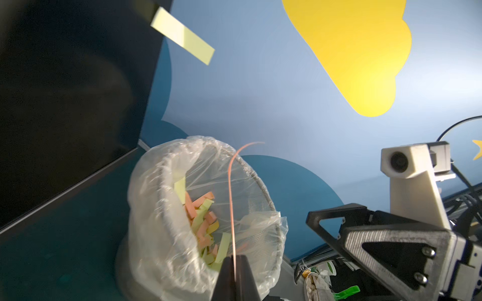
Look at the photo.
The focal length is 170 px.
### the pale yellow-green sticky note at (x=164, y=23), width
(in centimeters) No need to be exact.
2cm

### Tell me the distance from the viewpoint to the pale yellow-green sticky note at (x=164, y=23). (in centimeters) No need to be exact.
17cm

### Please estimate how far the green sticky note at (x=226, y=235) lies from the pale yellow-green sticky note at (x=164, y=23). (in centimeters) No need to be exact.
36cm

